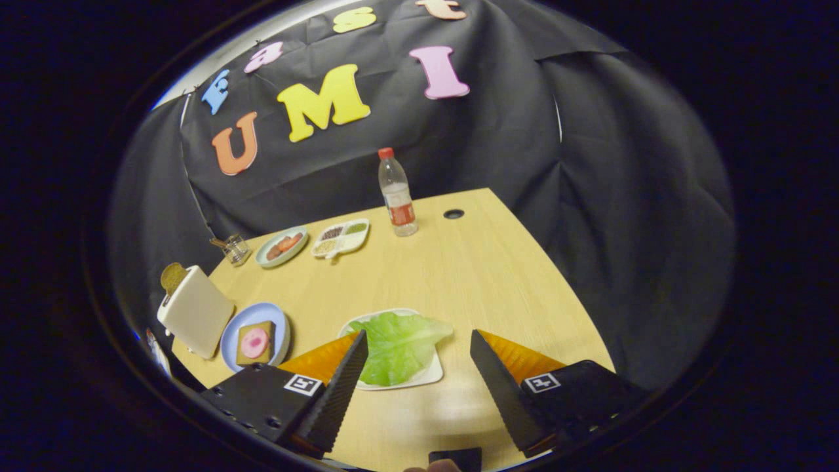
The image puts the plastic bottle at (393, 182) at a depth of 43.0cm.
